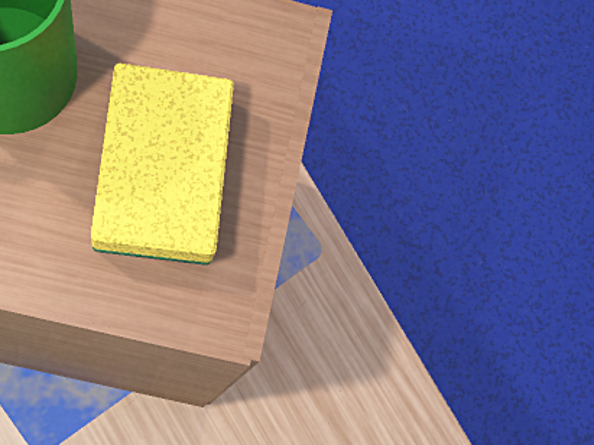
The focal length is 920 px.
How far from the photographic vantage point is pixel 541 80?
5.711 ft

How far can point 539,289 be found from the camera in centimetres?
162.6

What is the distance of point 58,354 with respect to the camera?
0.67m

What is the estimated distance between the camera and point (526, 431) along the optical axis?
155.2 cm

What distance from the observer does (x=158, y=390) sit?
2.539 ft

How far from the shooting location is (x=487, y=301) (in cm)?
160.2

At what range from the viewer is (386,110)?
1665mm

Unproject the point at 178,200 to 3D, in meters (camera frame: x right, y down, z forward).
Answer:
(-0.068, -0.013, 0.527)

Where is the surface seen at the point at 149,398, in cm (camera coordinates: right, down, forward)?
(-13.4, 15.9, 82.9)

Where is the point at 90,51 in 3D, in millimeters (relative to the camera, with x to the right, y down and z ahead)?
(-128, -106, 573)

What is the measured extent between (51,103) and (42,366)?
0.31m

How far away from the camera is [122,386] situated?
799 mm

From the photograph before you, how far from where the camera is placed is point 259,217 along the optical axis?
22.21 inches
